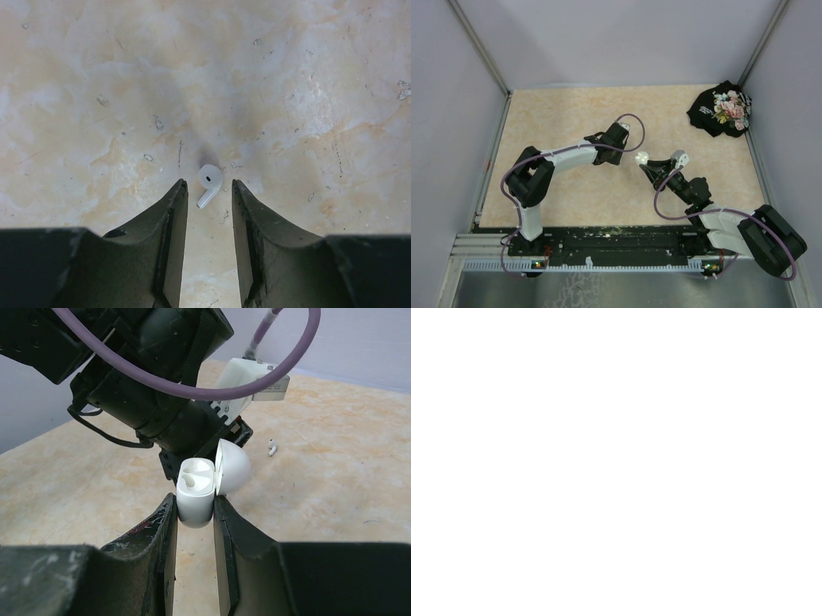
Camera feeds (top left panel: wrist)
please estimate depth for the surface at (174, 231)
9.1 cm.
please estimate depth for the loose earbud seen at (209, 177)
17.1 cm.
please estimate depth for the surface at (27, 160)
17.6 cm.
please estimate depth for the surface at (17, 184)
18.2 cm.
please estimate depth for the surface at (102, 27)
15.0 cm.
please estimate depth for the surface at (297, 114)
15.8 cm.
